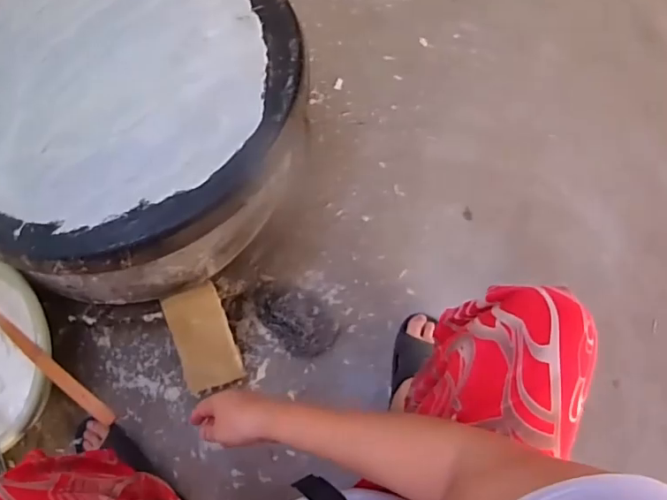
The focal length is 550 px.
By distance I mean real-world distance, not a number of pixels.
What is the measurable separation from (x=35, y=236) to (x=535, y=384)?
0.554 metres

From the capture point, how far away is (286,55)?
70.5cm

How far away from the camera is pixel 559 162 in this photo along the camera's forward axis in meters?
1.091

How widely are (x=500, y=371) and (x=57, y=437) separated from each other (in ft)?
2.206

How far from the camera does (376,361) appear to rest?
86.1 centimetres

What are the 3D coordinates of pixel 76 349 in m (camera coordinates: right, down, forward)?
(-0.412, 0.183, 0.819)

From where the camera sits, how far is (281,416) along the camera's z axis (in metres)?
0.509

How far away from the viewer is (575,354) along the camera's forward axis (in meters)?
0.458

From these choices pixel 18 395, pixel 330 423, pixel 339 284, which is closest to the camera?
pixel 330 423

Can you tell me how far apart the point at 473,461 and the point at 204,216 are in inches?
15.81

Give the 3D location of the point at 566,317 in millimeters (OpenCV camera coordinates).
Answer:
(210, 71, 466)

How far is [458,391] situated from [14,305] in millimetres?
603

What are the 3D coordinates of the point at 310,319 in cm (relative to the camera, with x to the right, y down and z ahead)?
(-3.5, 11.1, 86.0)

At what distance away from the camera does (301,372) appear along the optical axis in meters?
0.846

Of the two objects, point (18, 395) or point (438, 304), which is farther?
point (438, 304)

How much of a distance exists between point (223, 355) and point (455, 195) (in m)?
0.522

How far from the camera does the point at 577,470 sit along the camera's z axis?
1.023 ft

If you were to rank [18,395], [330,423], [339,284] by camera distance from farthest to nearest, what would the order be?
[339,284] > [18,395] > [330,423]

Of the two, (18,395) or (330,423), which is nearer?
(330,423)

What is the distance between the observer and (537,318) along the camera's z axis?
0.469 metres

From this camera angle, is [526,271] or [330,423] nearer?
[330,423]

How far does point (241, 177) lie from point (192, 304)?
217mm

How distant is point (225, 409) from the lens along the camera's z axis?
53.9 centimetres
